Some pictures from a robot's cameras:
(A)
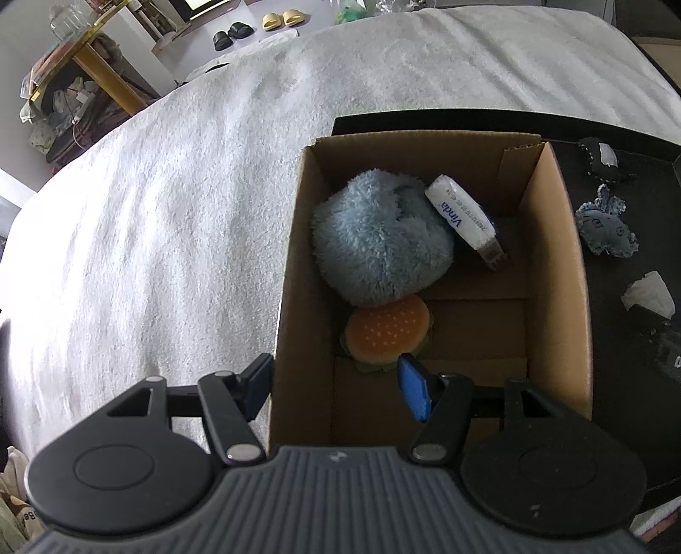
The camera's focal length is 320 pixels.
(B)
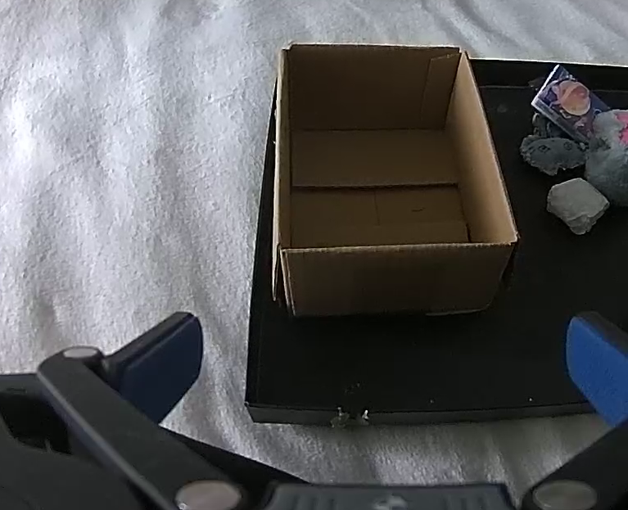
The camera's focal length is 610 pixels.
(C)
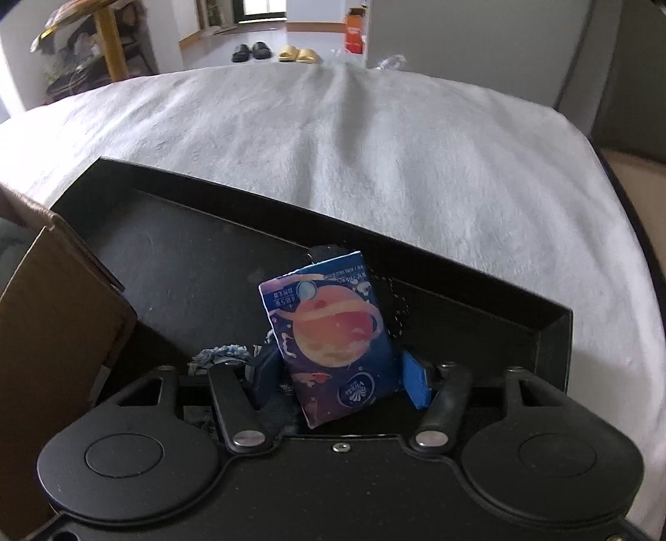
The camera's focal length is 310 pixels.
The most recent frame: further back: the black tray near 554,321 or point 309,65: point 309,65
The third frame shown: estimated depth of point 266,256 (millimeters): 188
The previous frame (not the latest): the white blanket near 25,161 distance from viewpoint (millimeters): 534
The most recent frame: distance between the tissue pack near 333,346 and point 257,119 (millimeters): 284
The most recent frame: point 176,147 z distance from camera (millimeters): 277
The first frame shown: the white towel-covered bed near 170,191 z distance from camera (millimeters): 364
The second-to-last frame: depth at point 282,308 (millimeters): 422
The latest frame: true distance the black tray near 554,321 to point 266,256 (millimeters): 179
